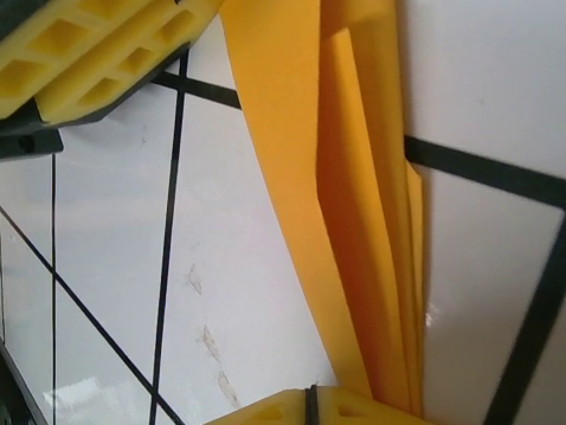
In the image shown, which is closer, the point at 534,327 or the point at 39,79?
the point at 534,327

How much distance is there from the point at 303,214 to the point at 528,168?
1.64 inches

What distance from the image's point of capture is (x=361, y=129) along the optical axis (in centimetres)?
7.9

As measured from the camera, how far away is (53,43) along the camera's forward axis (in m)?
0.082

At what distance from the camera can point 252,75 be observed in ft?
0.326

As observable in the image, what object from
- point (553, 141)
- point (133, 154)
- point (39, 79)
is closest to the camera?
point (553, 141)

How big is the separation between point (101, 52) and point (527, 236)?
86 mm

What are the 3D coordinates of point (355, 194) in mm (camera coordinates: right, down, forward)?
(13, -3, 82)

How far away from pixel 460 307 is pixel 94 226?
14.9 centimetres

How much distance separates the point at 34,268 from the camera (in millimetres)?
248

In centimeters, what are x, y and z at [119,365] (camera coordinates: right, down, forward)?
(-6.2, 5.8, 17.7)

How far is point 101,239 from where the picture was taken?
177 millimetres

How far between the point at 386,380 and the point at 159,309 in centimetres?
8.8

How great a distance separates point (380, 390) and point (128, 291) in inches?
4.27

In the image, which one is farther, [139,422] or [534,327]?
[139,422]

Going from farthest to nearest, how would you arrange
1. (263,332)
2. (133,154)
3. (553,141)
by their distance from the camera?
(133,154) → (263,332) → (553,141)

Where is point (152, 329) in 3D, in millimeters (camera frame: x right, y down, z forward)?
(-43, 38, 153)

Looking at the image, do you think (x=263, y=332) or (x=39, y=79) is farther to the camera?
(x=263, y=332)

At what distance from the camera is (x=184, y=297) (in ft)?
0.444

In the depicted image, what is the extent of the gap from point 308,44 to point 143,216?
0.086 metres

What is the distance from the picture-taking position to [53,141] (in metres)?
0.141

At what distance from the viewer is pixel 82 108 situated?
0.113 metres

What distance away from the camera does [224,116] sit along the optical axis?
11.4cm
